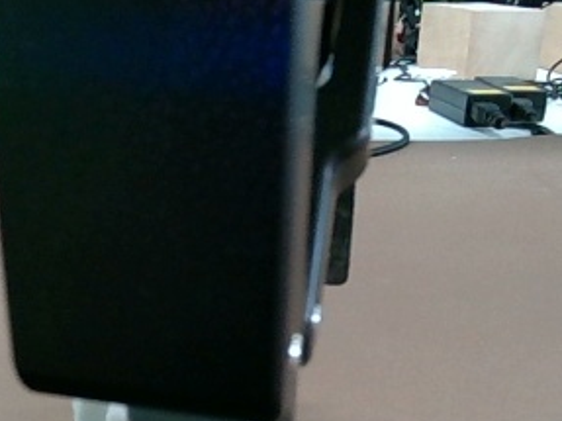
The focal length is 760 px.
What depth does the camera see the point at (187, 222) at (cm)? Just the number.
7.6

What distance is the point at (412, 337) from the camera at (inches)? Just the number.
11.1

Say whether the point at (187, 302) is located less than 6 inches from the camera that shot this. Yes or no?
yes

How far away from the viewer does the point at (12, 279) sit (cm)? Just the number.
8.1

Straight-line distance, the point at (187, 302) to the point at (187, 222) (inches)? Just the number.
0.3

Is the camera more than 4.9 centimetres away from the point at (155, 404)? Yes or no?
yes

